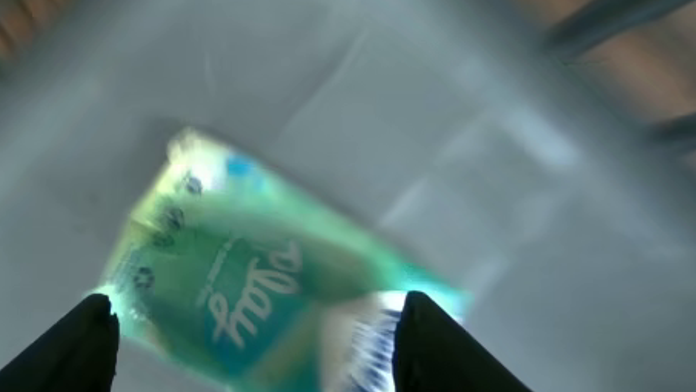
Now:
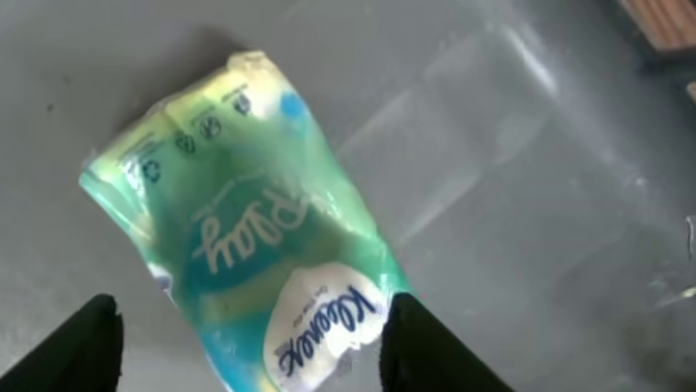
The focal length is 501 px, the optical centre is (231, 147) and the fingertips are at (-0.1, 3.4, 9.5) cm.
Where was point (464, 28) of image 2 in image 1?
[469, 114]
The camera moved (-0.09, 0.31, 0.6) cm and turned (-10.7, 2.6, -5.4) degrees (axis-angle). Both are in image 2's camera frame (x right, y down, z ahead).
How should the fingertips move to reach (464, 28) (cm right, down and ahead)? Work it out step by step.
Match in image 1: (469, 114)
Lens distortion: small, but the parallax is too slight for a reliable depth
Estimated depth ~ 13.3 cm
Right of the camera = (x - centre x) * depth / focal length = (464 - 231) * 13.3 / 501 = 6.2 cm
Down from the camera = (y - centre y) * depth / focal length = (28 - 147) * 13.3 / 501 = -3.2 cm
From the fingertips = (right, down, depth) - fingertips = (6.2, -3.2, 13.3) - (-0.1, 3.4, 9.5) = (6.3, -6.6, 3.8) cm
Would the fingertips close on that exact spot? no
